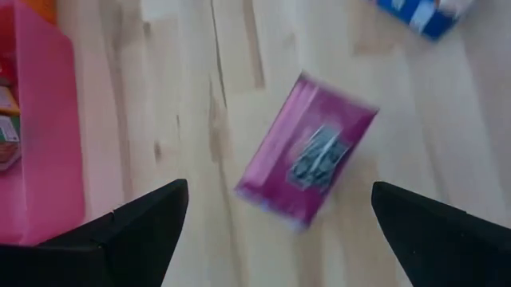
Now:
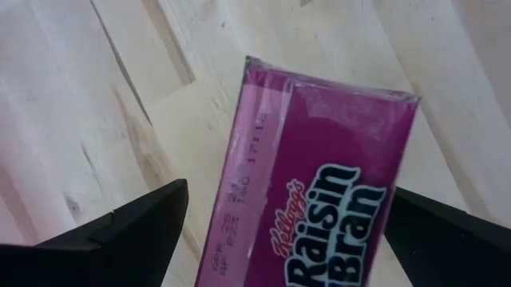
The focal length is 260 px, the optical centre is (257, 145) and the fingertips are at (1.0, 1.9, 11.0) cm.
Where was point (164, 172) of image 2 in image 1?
[223, 143]
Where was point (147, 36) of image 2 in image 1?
[242, 51]
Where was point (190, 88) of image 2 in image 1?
[260, 91]
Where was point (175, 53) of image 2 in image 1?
[257, 66]
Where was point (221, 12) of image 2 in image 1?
[297, 45]
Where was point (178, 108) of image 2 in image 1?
[247, 103]
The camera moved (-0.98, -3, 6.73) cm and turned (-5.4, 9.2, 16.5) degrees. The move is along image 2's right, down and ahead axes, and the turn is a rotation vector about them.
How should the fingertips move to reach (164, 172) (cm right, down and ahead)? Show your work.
Same point in image 1: (223, 143)
Lens distortion: small
Without the rotation = (223, 143) rotated by (5.4, -9.2, -16.5) degrees = (177, 134)
Shift in y = 134 - 172 = -38 px
Pixels from centre = 134 - 145 = -11 px
Depth = (focal length * move down - pixels from centre * move ahead) / shift = (260 * (-3) - (-11) * 6.73) / (-38) = (-780 - (-74.03)) / (-38) = -705.97 / (-38) = 18.6 cm
Right of the camera = (x - centre x) * depth / focal length = (164 - 257) * 18.6 / 260 = -6.7 cm
Down from the camera = (y - centre y) * depth / focal length = (172 - 145) * 18.6 / 260 = 1.9 cm
Offset = (right, down, depth) - fingertips = (-6.7, 1.9, 18.6) - (1.0, 1.9, 11.0) = (-7.7, 0.0, 7.6) cm
If I closed now, would that point be between the fingertips? no
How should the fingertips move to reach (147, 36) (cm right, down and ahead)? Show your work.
Same point in image 1: (242, 51)
Lens distortion: small
Without the rotation = (242, 51) rotated by (5.4, -9.2, -16.5) degrees = (166, 34)
Shift in x = 166 - 147 = 19 px
Pixels from centre = 166 - 257 = -91 px
Depth = (focal length * move right - pixels from centre * move ahead) / shift = (260 * (-0.98) - (-91) * 6.73) / 19 = (-254.8 - (-612.43)) / 19 = 357.63 / 19 = 18.8 cm
Right of the camera ≈ -8.1 cm
Down from the camera ≈ -8.0 cm
Offset = (right, down, depth) - fingertips = (-8.1, -8.0, 18.8) - (1.0, 1.9, 11.0) = (-9.1, -9.9, 7.8) cm
If I closed now, would that point be between the fingertips? no
